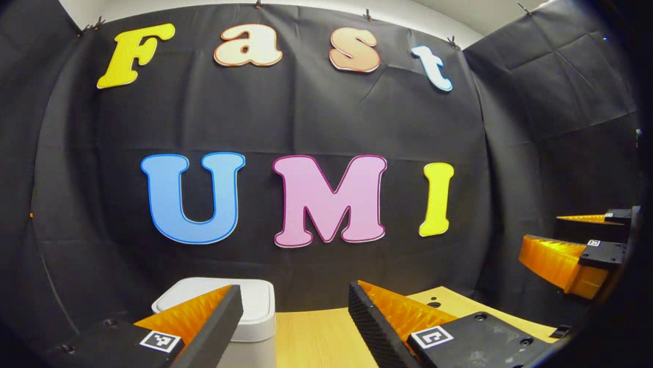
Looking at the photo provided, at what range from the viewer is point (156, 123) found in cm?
57.0

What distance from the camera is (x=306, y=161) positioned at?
0.698 metres

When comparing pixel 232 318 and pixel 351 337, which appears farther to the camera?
pixel 351 337

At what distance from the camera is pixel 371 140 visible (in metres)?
0.754

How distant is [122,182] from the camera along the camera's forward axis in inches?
21.54

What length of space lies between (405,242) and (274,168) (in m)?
0.546

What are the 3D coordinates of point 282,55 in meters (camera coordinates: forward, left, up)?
(0.686, 0.134, 0.500)

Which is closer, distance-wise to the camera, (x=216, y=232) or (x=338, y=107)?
(x=216, y=232)

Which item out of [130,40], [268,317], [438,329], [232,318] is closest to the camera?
[438,329]

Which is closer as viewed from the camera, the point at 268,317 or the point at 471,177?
the point at 268,317

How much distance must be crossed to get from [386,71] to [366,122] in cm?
26.7

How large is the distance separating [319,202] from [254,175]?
0.217m

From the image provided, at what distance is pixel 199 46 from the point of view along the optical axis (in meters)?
0.603

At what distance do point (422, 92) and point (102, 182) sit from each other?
1229mm

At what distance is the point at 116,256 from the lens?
0.554 metres

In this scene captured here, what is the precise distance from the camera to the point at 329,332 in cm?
62.6

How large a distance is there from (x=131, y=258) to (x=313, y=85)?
928 millimetres

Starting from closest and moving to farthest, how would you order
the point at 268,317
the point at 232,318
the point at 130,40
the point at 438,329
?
1. the point at 438,329
2. the point at 232,318
3. the point at 268,317
4. the point at 130,40

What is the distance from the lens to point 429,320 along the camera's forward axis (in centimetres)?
8.8

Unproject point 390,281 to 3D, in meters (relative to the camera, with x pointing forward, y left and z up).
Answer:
(0.814, -0.257, -0.422)

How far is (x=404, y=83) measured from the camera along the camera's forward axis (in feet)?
2.600

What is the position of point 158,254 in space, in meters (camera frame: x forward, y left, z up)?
(0.598, 0.541, -0.273)

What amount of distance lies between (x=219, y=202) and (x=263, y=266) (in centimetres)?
27.3
